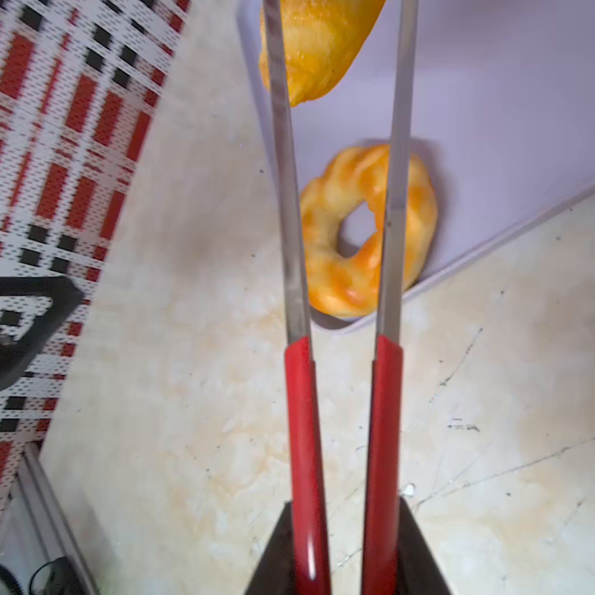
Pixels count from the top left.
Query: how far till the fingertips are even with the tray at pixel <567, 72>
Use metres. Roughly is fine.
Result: ~0.17 m
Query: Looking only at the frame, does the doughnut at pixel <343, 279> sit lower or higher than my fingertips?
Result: Higher
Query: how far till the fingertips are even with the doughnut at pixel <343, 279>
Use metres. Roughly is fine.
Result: ~0.15 m
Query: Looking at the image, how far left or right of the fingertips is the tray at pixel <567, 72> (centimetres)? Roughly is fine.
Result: Right by 12 cm
